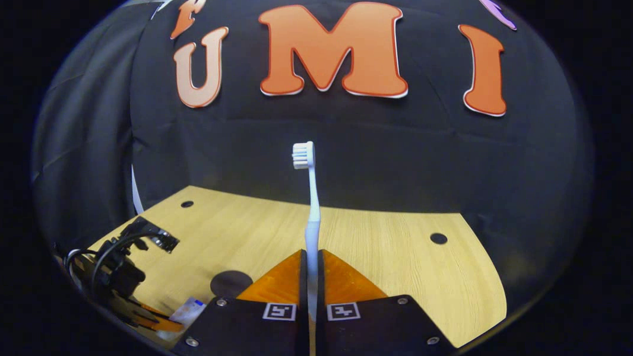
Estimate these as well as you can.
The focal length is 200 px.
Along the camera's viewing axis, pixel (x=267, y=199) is 742 mm out.
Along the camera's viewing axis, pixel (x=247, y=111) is 568 mm out.
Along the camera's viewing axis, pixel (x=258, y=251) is 483 mm out.
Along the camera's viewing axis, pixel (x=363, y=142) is 551 mm out.
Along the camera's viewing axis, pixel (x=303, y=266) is 115 mm out.
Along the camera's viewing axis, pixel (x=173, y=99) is 587 mm out.
